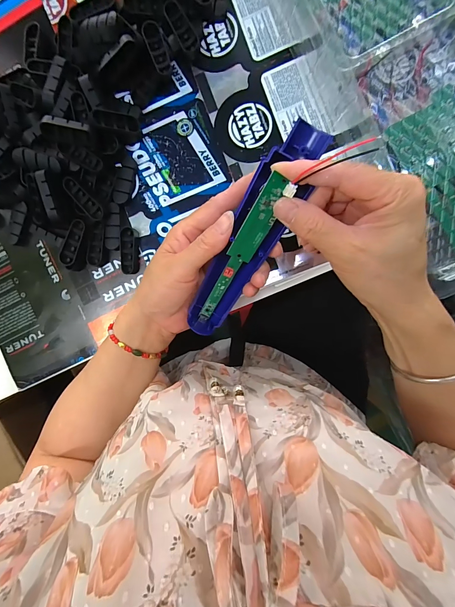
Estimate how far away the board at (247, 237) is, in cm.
22.8
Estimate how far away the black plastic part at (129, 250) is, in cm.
30.4
